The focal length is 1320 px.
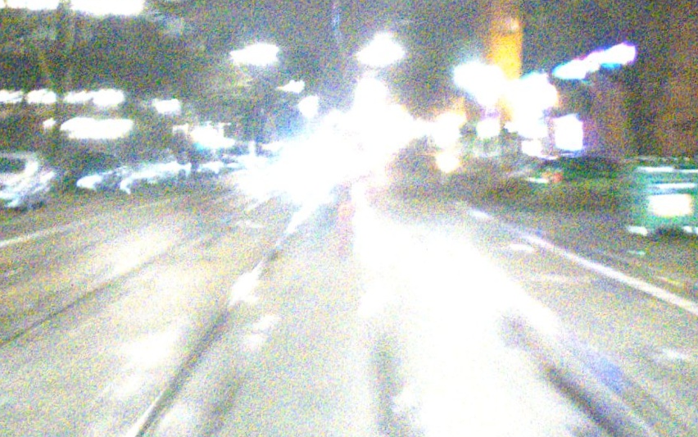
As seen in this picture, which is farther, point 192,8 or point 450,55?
point 450,55

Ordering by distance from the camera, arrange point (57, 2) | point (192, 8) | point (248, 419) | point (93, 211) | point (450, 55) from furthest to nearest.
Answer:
point (450, 55) > point (192, 8) > point (93, 211) > point (57, 2) > point (248, 419)

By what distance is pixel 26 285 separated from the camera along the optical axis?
15.6m

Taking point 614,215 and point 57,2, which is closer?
point 614,215

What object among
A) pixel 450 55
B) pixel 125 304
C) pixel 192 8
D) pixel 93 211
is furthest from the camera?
pixel 450 55

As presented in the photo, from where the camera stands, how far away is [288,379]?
941 cm

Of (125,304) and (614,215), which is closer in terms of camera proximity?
(125,304)

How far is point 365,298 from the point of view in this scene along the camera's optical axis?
14.6 meters

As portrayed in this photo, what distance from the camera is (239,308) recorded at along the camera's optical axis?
45.3 feet

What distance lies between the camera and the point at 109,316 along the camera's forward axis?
12.8 m

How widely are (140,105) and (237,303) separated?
139 ft

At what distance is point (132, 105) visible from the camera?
55567 millimetres

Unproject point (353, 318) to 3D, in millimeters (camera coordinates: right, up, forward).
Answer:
(45, -903, 12635)

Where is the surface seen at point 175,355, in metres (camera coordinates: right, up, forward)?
(-1.31, -0.99, 10.14)

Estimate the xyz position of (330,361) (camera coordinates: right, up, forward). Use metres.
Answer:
(-0.14, -1.03, 10.04)

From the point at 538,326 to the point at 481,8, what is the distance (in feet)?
115

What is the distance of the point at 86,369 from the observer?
9.67 metres

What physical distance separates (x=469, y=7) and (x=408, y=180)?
19.9 meters

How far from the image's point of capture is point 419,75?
6542cm

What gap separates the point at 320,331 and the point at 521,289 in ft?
15.7

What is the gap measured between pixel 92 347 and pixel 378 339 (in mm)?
2295

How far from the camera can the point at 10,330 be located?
40.0 ft

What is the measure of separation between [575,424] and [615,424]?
23 cm
